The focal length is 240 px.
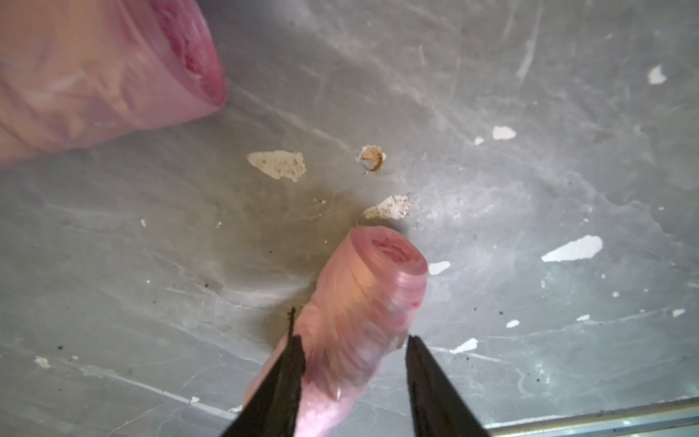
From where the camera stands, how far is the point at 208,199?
10.2 centimetres

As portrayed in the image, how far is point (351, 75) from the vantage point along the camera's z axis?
3.37 inches

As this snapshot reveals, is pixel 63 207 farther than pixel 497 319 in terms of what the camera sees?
No

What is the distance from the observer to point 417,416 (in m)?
0.081

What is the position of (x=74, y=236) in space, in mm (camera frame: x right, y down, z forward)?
(-122, 10, 107)

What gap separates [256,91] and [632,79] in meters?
0.134

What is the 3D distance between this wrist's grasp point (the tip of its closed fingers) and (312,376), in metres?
0.020

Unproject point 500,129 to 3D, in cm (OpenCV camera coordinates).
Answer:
(5.7, -2.9, 9.3)

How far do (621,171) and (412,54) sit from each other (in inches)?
3.84

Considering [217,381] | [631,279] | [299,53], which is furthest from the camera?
[217,381]

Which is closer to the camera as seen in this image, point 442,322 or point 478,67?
point 478,67

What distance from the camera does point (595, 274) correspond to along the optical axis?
119 mm

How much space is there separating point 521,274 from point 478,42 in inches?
3.85

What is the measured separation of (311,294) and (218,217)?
5.4 centimetres

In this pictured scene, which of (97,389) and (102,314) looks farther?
(97,389)

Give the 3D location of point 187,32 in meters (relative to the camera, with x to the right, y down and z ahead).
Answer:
(-0.042, -0.043, 0.062)

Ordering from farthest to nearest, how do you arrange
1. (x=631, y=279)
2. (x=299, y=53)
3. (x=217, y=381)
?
(x=217, y=381) → (x=631, y=279) → (x=299, y=53)

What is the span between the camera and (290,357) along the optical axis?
0.080m

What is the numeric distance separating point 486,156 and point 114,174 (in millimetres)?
148

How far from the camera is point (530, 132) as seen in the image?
3.68 inches

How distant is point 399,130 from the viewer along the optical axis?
9.3cm

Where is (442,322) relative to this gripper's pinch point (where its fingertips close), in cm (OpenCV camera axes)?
(4.8, 0.4, 3.4)

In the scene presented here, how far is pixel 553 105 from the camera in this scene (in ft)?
0.296

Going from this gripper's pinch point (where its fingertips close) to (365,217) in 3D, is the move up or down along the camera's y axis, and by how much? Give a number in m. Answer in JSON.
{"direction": "up", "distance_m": 0.048}

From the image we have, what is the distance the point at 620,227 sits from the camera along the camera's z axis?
0.359 ft

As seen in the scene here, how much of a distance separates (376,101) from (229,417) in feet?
0.646

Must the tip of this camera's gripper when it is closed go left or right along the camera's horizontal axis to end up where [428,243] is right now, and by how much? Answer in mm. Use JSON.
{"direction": "right", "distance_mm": 35}
